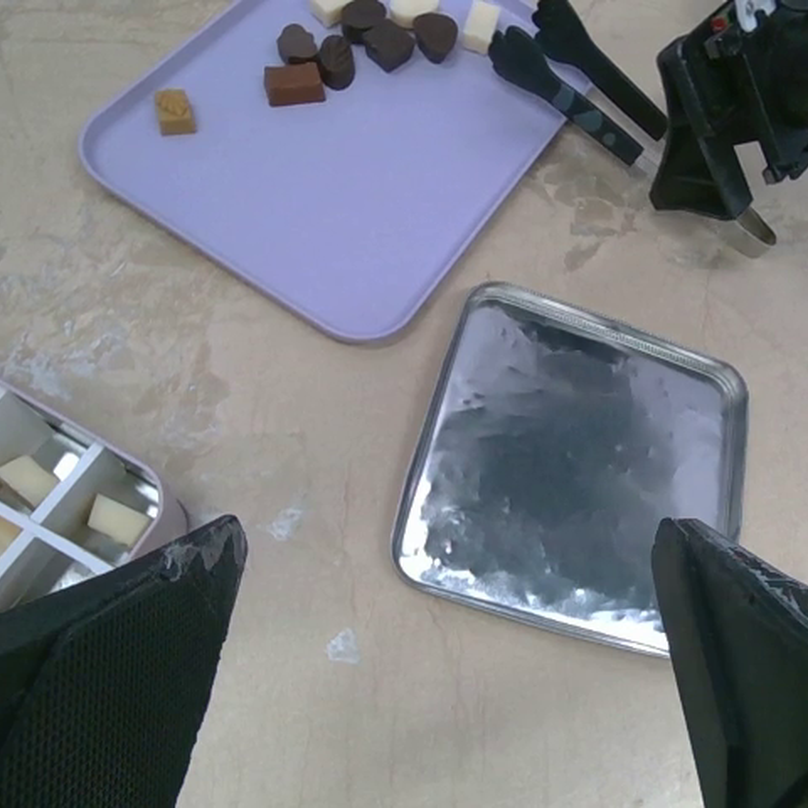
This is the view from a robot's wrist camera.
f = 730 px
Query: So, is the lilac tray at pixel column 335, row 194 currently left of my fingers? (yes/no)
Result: yes
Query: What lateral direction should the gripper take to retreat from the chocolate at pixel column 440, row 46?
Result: right
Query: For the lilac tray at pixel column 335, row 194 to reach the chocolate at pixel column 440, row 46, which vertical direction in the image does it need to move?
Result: up
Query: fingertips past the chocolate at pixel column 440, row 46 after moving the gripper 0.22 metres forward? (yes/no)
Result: no
